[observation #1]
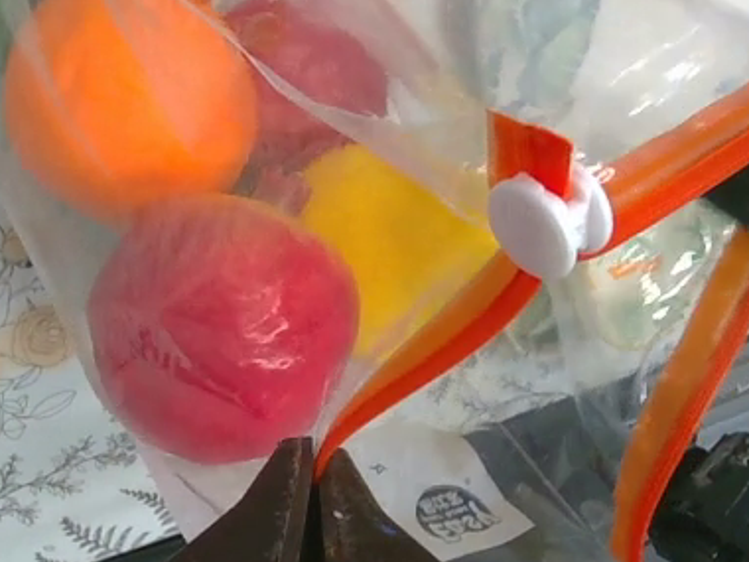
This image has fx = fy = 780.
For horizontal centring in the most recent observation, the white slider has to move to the left.
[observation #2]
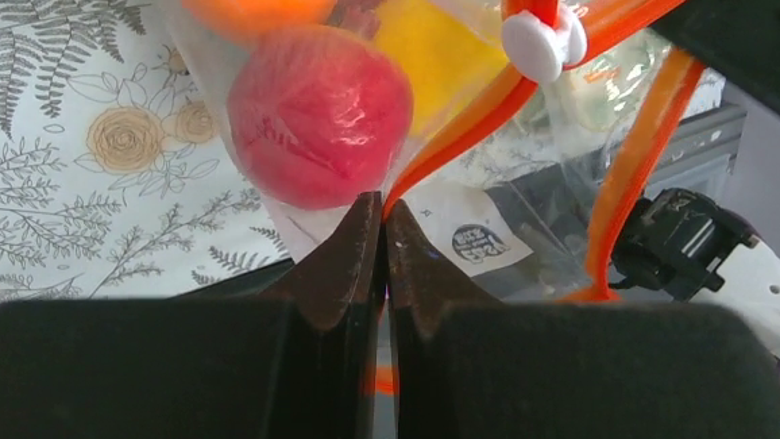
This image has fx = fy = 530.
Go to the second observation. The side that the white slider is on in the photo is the right.
